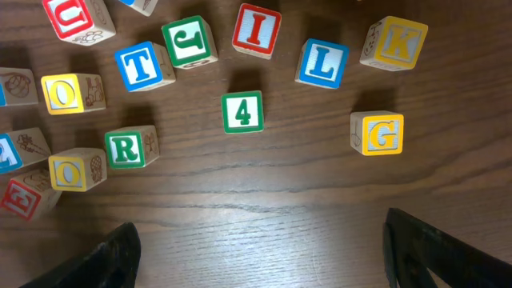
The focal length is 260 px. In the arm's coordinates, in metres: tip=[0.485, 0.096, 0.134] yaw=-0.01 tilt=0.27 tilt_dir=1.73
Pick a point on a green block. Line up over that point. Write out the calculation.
Green block: pixel (242, 104)
Where the gripper would land: (261, 157)
Offset right in the image ≈ -0.013 m
Offset up in the image ≈ 0.047 m
Image right, in the arm's axes = (cos(yaw), sin(yaw)) = (cos(-0.01), sin(-0.01)) = (1.000, -0.010)
Image up, in the arm's axes = (-sin(yaw), cos(yaw)) = (0.010, 1.000)
Move = offset right * image right + offset up * image up = -0.013 * (1.000, -0.010) + 0.047 * (0.010, 1.000) = (-0.013, 0.047) m
New position = tip + move = (0.485, 0.096) + (-0.013, 0.047) = (0.472, 0.143) m
Length of the move = sqrt((-0.013)^2 + 0.047^2) = 0.049 m
Lined up already (within 0.02 m)? 0.049 >= 0.02, so no
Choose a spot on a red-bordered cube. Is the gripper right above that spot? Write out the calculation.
Red-bordered cube: pixel (258, 22)
Where the gripper would land: (261, 157)
Offset right in the image ≈ -0.002 m
Offset up in the image ≈ 0.104 m
Image right, in the arm's axes = (cos(yaw), sin(yaw)) = (cos(-0.01), sin(-0.01)) = (1.000, -0.010)
Image up, in the arm's axes = (-sin(yaw), cos(yaw)) = (0.010, 1.000)
Move = offset right * image right + offset up * image up = -0.002 * (1.000, -0.010) + 0.104 * (0.010, 1.000) = (-0.001, 0.104) m
New position = tip + move = (0.485, 0.096) + (-0.001, 0.104) = (0.484, 0.200) m
Length of the move = sqrt((-0.001)^2 + 0.104^2) = 0.104 m
Lined up (within 0.02 m)? 0.104 >= 0.02, so no
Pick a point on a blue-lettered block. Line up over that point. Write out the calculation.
Blue-lettered block: pixel (324, 55)
Where the gripper would land: (261, 157)
Offset right in the image ≈ 0.044 m
Offset up in the image ≈ 0.081 m
Image right, in the arm's axes = (cos(yaw), sin(yaw)) = (cos(-0.01), sin(-0.01)) = (1.000, -0.010)
Image up, in the arm's axes = (-sin(yaw), cos(yaw)) = (0.010, 1.000)
Move = offset right * image right + offset up * image up = 0.044 * (1.000, -0.010) + 0.081 * (0.010, 1.000) = (0.045, 0.081) m
New position = tip + move = (0.485, 0.096) + (0.045, 0.081) = (0.530, 0.177) m
Length of the move = sqrt(0.045^2 + 0.081^2) = 0.093 m
Lined up already (within 0.02 m)? 0.093 >= 0.02, so no
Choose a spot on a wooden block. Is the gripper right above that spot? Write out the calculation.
Wooden block: pixel (376, 125)
Where the gripper would land: (261, 157)
Offset right in the image ≈ 0.086 m
Offset up in the image ≈ 0.033 m
Image right, in the arm's axes = (cos(yaw), sin(yaw)) = (cos(-0.01), sin(-0.01)) = (1.000, -0.010)
Image up, in the arm's axes = (-sin(yaw), cos(yaw)) = (0.010, 1.000)
Move = offset right * image right + offset up * image up = 0.086 * (1.000, -0.010) + 0.033 * (0.010, 1.000) = (0.086, 0.032) m
New position = tip + move = (0.485, 0.096) + (0.086, 0.032) = (0.571, 0.128) m
Length of the move = sqrt(0.086^2 + 0.032^2) = 0.092 m
Lined up (within 0.02 m)? 0.092 >= 0.02, so no
